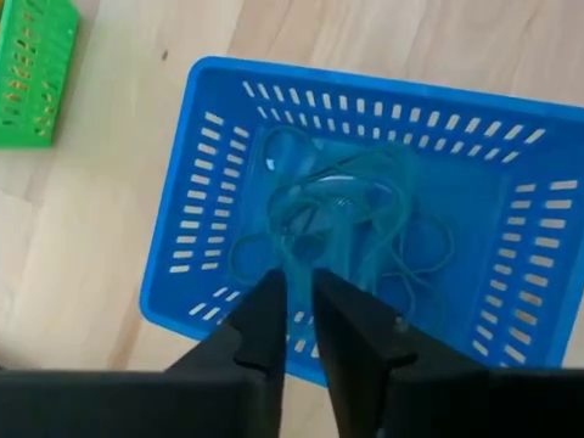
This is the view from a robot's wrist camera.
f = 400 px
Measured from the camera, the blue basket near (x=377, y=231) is 195mm away.
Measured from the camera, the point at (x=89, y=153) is 231mm away.
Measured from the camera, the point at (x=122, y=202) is 226mm away.
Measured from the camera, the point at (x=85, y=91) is 232mm away.
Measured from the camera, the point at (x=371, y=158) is 196mm away.
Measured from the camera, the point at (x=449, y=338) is 190mm away.
